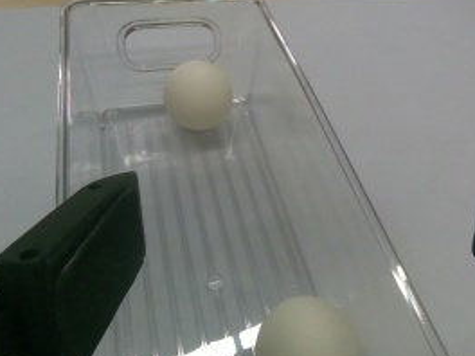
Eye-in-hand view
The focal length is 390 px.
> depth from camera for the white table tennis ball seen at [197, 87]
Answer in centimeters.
21.9 centimeters
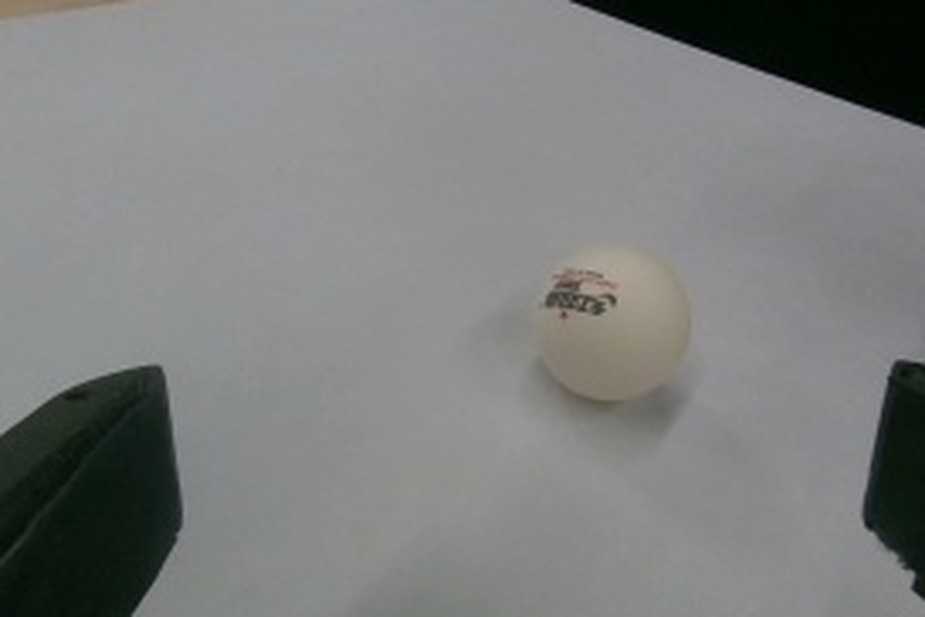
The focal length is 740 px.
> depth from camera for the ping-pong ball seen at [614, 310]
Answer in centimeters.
17.3 centimeters
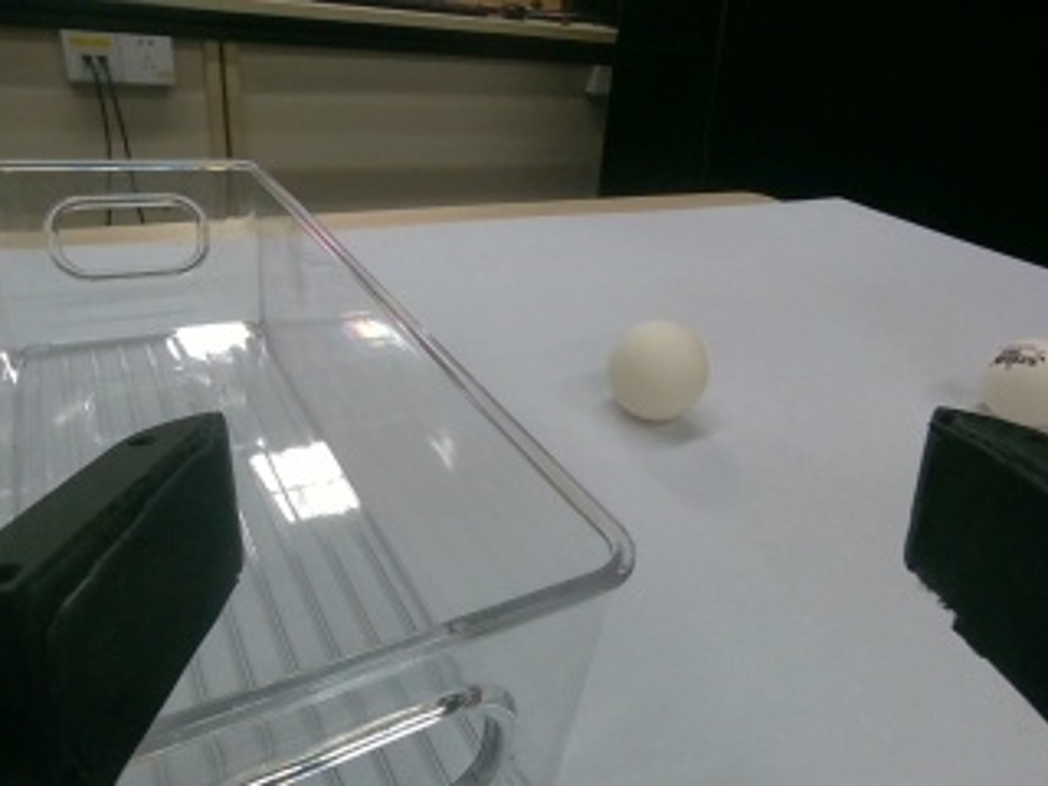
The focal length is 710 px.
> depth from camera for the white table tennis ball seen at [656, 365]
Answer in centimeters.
27.0 centimeters
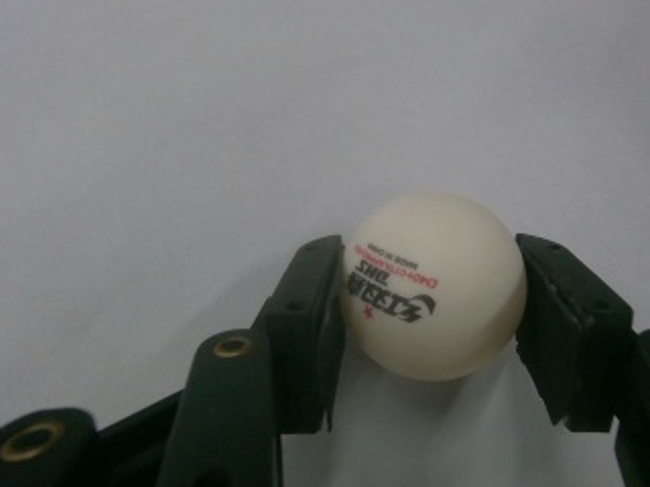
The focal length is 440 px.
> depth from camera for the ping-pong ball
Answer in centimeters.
6.9 centimeters
